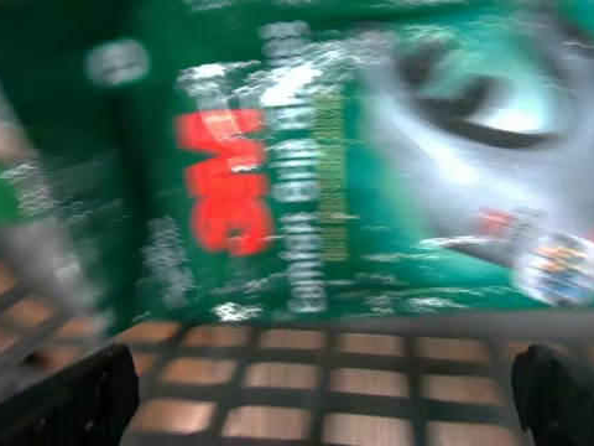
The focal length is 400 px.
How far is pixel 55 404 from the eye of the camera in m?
0.07

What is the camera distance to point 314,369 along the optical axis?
16.6 cm

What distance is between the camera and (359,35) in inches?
5.29

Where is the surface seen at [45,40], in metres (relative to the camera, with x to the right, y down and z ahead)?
(-0.080, -0.059, 0.135)

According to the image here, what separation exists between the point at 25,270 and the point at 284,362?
0.15 metres

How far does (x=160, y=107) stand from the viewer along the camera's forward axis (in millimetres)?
156

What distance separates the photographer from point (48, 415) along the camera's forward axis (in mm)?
72

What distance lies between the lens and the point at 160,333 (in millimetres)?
191

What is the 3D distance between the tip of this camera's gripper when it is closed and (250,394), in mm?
77

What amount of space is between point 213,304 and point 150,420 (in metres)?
0.05

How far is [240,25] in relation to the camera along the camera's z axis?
14.1 cm

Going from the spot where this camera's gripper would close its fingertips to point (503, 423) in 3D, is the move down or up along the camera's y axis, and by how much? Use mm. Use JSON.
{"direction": "down", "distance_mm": 38}

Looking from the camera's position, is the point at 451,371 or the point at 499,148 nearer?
the point at 499,148

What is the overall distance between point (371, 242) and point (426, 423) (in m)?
0.07

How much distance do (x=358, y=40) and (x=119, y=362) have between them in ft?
0.39

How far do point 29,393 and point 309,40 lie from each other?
0.12 m

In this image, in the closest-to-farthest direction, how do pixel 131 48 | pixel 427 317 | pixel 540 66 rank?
pixel 540 66 < pixel 131 48 < pixel 427 317

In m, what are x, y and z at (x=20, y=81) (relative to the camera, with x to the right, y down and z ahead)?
(-0.088, -0.046, 0.136)

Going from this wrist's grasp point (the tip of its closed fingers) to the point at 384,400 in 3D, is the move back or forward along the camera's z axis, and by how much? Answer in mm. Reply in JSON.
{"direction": "forward", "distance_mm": 56}

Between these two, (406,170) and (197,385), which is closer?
(406,170)

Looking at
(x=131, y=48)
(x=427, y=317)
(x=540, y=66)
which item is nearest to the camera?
(x=540, y=66)

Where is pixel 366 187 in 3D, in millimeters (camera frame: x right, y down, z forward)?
(27, -13, 151)

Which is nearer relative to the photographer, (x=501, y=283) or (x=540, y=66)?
(x=540, y=66)

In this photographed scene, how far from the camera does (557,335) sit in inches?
6.55

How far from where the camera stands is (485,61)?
5.02 inches

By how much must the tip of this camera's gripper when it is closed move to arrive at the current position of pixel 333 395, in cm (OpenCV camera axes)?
(0.7, 3.3, 5.9)

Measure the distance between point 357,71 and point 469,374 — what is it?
0.412 ft
